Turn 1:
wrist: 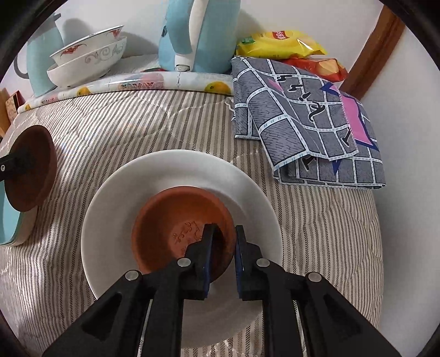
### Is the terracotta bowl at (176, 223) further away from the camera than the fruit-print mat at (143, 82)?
Nope.

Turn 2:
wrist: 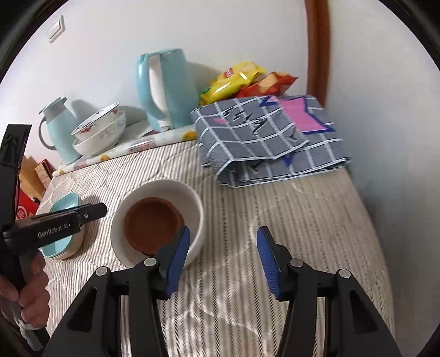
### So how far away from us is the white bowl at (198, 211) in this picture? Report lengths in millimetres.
Close to 184 mm.

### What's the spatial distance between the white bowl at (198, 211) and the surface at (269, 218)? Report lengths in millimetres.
Roughly 100 mm in a straight line.

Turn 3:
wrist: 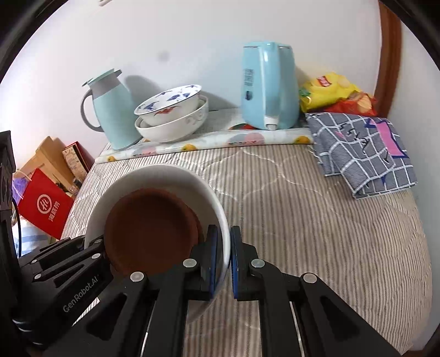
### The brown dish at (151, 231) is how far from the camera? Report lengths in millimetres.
Roughly 114 mm.

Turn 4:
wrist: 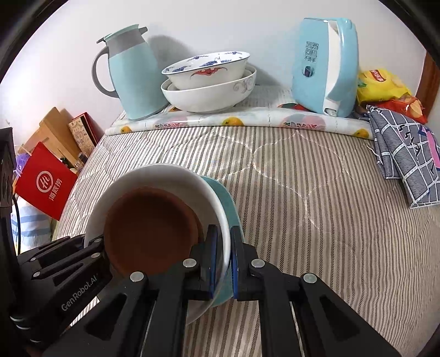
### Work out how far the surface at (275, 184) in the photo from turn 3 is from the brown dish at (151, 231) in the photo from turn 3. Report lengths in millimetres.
About 229 mm apart.

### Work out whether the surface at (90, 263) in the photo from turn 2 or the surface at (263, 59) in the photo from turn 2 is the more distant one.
The surface at (263, 59) in the photo from turn 2, I'd say.

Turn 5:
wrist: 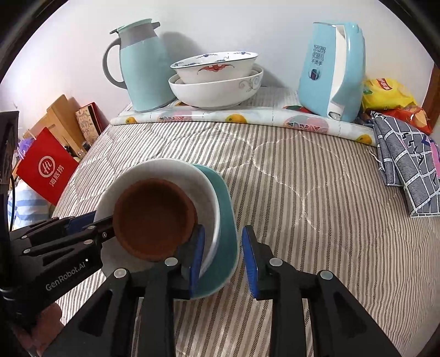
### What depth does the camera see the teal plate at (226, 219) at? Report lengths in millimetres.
I'd estimate 149 mm.

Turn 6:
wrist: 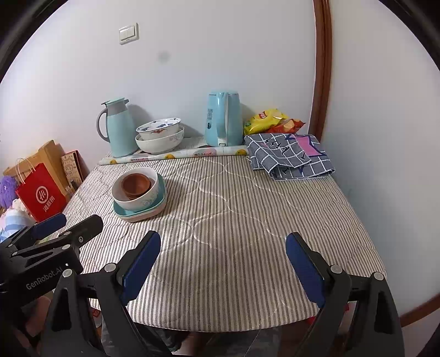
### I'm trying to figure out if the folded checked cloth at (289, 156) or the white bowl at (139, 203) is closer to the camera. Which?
The closer one is the white bowl.

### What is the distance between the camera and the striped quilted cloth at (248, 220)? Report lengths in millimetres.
I'd say 363 mm.

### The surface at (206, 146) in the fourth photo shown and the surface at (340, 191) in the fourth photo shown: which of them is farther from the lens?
The surface at (206, 146) in the fourth photo shown is the more distant one.

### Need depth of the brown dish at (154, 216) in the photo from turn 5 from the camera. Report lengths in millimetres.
The camera is 139 mm from the brown dish at (154, 216) in the photo from turn 5.

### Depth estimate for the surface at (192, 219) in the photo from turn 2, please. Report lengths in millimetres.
That's 195 mm.

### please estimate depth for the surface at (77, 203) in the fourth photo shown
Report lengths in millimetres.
Depth: 259 mm.

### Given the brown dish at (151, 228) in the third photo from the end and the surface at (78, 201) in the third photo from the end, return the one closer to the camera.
That would be the brown dish at (151, 228) in the third photo from the end.

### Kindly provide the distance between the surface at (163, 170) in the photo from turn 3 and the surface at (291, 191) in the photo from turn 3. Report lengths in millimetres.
It comes to 220 mm.

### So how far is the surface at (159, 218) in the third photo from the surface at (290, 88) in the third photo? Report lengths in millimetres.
Just about 347 mm.

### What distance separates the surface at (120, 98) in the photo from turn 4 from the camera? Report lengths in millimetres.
Roughly 311 mm from the viewpoint.

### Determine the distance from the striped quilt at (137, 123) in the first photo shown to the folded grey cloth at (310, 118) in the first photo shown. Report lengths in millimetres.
Roughly 229 mm.

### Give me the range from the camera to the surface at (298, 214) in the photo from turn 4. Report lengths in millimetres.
Estimated at 190 mm.

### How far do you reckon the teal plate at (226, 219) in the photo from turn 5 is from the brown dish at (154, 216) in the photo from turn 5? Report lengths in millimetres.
Around 65 mm, point to point.

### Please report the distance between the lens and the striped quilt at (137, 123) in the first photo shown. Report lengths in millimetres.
188 mm, roughly.

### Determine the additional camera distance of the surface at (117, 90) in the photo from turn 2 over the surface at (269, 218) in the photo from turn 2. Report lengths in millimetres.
The surface at (117, 90) in the photo from turn 2 is 178 mm farther back.

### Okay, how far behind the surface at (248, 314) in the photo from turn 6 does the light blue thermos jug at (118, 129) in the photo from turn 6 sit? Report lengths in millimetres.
Around 332 mm, I think.

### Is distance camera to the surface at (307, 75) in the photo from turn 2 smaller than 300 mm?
Nope.

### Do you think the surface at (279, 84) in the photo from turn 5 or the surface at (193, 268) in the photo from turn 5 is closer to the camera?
The surface at (193, 268) in the photo from turn 5 sits closer.

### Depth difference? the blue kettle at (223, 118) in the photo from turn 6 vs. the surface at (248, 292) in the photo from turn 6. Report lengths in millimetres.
244 mm more distance.

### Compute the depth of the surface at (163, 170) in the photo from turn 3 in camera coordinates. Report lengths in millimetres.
The surface at (163, 170) in the photo from turn 3 sits about 126 mm away.

